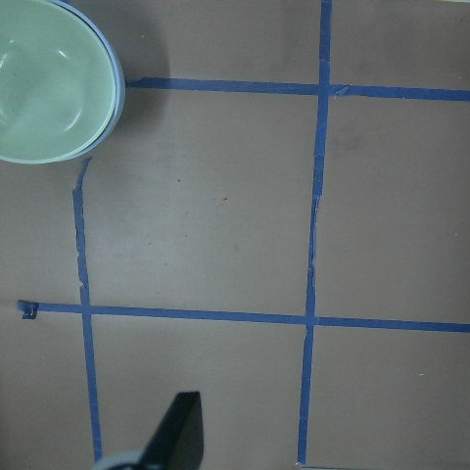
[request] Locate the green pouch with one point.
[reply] not visible
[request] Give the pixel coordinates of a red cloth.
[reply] can't see any red cloth
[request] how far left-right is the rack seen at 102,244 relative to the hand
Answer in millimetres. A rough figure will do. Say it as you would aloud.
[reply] no rack visible
